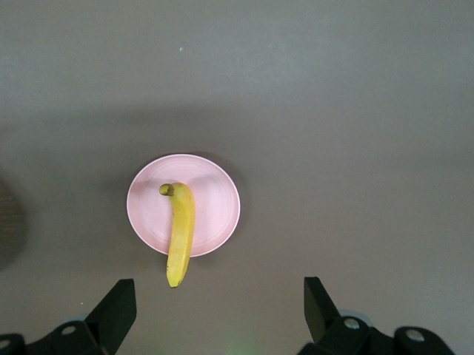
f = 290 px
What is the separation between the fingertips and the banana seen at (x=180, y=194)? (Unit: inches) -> 12.0 in.
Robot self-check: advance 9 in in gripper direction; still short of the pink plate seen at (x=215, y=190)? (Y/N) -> Y.
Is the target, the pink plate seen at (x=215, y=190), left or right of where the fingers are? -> Left.
